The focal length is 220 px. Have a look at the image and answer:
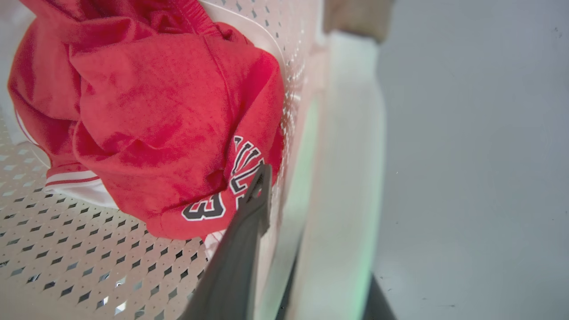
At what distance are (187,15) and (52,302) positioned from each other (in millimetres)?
218

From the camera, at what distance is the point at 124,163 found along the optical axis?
5.33 inches

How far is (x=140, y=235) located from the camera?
18.8 cm

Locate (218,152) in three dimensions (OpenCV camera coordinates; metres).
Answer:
(-0.042, -0.005, 0.146)

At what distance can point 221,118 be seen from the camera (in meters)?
0.143

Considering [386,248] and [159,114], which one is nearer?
[159,114]

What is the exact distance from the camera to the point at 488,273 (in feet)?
0.718

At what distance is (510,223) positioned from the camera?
20.5cm

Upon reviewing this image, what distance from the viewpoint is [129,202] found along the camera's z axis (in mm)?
177

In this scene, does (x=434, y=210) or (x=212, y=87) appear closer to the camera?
(x=212, y=87)

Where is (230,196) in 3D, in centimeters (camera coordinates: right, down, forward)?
(-3.0, 2.1, 12.7)

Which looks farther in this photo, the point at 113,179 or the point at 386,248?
the point at 386,248

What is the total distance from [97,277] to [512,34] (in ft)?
1.240

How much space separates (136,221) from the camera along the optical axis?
19.7 centimetres

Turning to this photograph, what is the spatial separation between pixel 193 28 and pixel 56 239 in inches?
7.81

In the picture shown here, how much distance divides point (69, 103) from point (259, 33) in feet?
0.498

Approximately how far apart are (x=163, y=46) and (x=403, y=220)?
0.246 meters

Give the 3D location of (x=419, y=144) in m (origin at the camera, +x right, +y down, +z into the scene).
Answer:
(0.125, -0.014, 0.195)

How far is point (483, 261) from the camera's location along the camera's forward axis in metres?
0.216

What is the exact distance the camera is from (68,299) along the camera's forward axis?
138 mm
